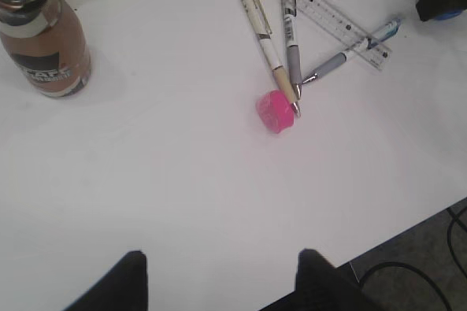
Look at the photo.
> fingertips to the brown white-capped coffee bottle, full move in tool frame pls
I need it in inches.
4.7 inches left, 2.4 inches up, 6.9 inches forward.
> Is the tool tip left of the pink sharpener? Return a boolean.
True
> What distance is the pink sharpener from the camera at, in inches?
14.2 inches.
